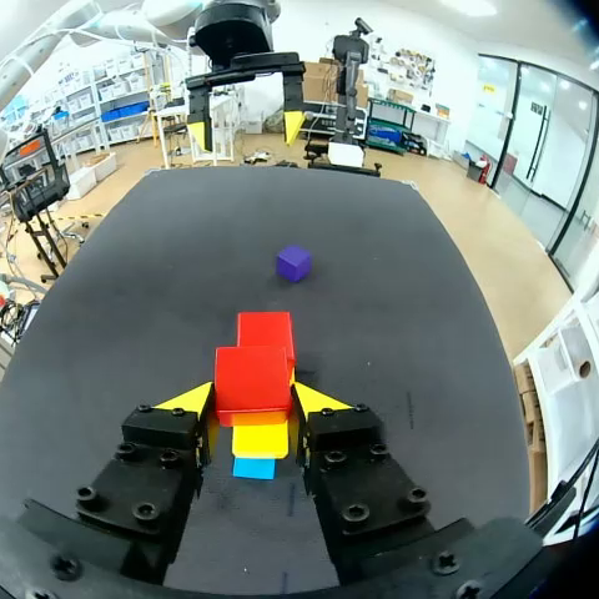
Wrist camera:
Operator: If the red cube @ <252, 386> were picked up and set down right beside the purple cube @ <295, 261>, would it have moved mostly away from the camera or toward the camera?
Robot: Away from the camera.
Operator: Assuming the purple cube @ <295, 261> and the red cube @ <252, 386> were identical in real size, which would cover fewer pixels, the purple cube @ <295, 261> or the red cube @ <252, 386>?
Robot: The purple cube.
